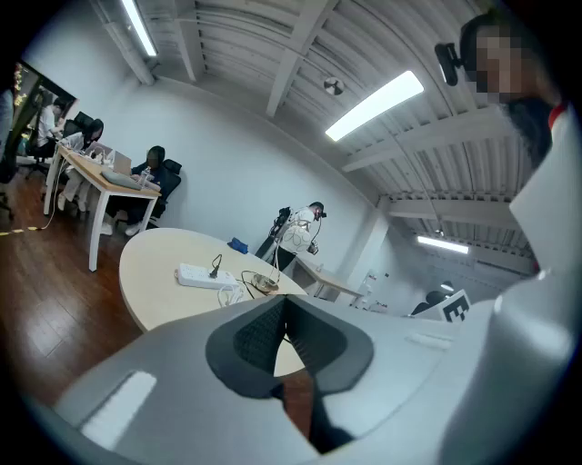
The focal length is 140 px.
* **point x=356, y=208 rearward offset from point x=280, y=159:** 0.71 metres
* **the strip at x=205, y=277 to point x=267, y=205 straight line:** 1.83 metres
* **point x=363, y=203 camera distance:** 2.85 metres
